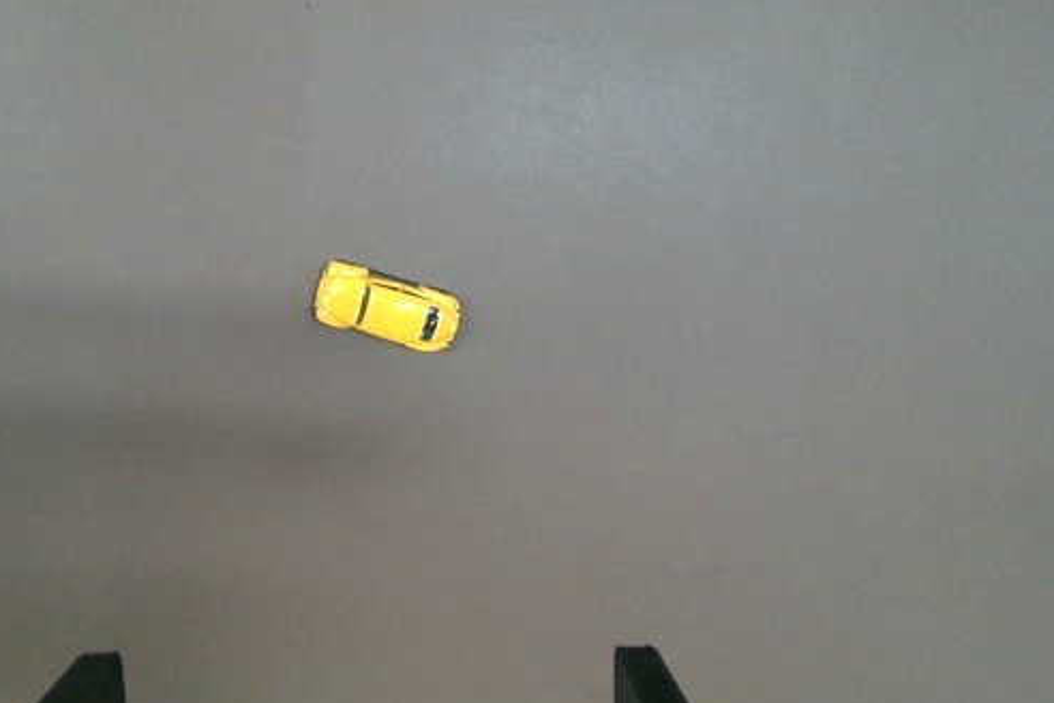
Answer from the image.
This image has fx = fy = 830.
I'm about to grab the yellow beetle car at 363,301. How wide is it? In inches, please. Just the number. 1.7
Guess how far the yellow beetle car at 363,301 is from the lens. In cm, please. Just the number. 59.8
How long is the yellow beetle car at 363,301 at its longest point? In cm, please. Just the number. 10.6
